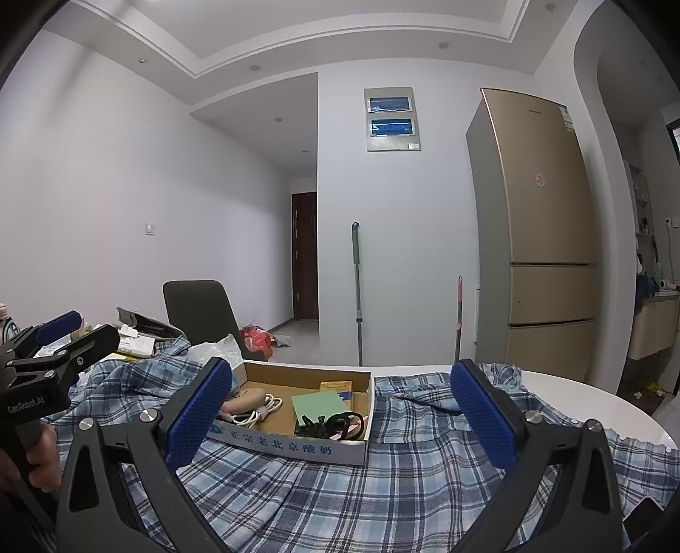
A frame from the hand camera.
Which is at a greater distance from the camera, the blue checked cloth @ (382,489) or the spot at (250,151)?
The spot at (250,151)
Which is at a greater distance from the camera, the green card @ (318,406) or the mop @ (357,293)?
The mop
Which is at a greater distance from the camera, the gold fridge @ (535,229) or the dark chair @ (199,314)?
The dark chair
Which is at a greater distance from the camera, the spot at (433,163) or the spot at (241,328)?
The spot at (241,328)
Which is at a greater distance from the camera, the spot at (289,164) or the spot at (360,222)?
The spot at (289,164)
